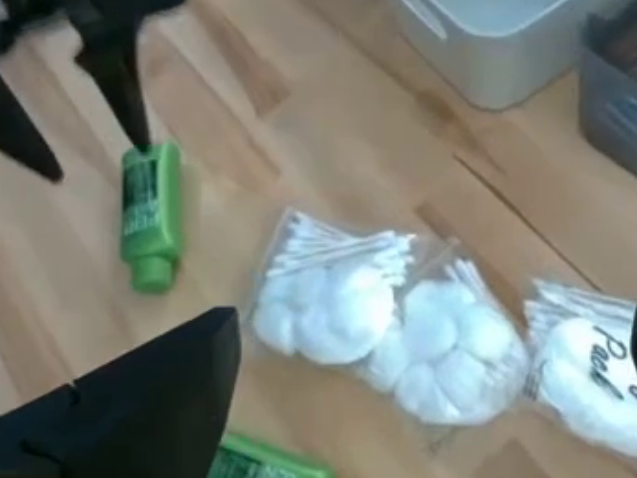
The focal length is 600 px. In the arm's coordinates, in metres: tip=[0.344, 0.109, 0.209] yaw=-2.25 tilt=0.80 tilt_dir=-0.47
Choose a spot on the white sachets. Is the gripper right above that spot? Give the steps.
White sachets: at (416, 323)
Where the gripper would land: (505, 445)
Offset right in the image ≈ -0.042 m
Offset up in the image ≈ 0.061 m
Image right, in the arm's axes = (cos(yaw), sin(yaw)) = (cos(-2.25), sin(-2.25)) = (-0.628, -0.778)
Image up, in the arm's axes = (-sin(yaw), cos(yaw)) = (0.778, -0.628)
Move = offset right × image right + offset up × image up = -0.042 × (-0.628, -0.778) + 0.061 × (0.778, -0.628) = (0.074, -0.006) m
Goal = tip + move = (0.344, 0.109) + (0.074, -0.006) = (0.418, 0.103) m
Length of the move = √(0.074² + (-0.006)²) = 0.074 m
Lined up (within 0.02 m)? 0.074 ≥ 0.02, so no
